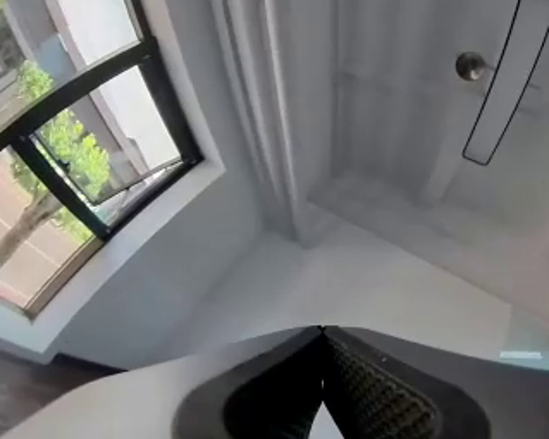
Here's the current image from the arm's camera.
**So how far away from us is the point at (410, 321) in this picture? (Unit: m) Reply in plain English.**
The z-distance from the camera to the point at (410, 321) is 1.871 meters.

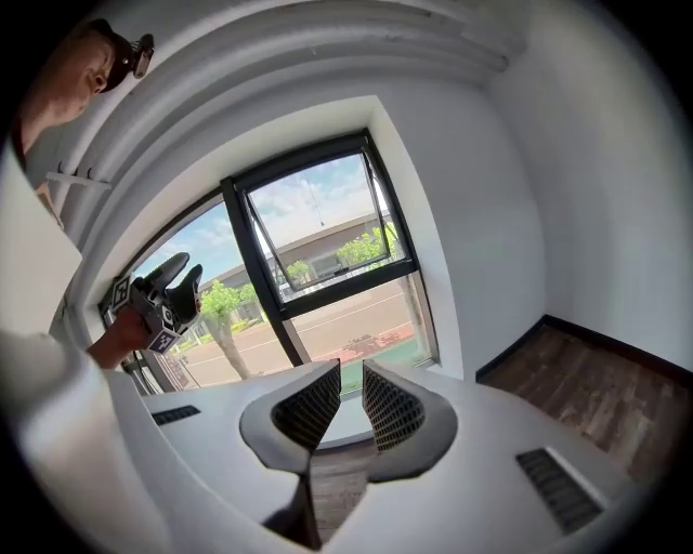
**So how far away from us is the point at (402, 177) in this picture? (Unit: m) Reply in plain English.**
The z-distance from the camera to the point at (402, 177) is 0.698 meters.

